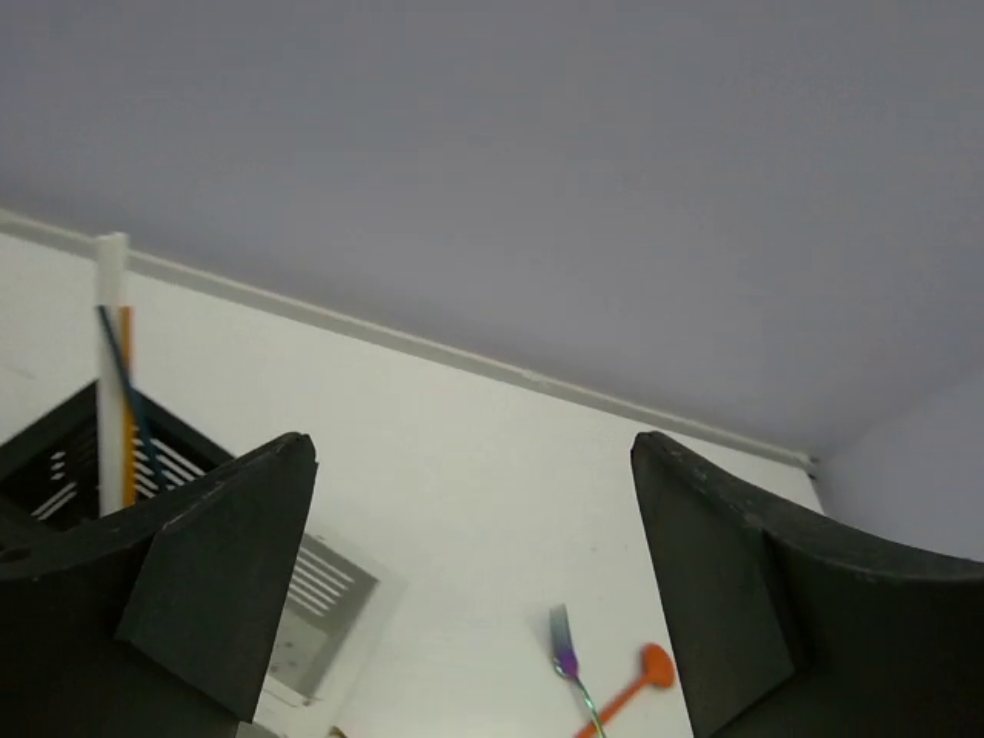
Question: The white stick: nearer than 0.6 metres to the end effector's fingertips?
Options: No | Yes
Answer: Yes

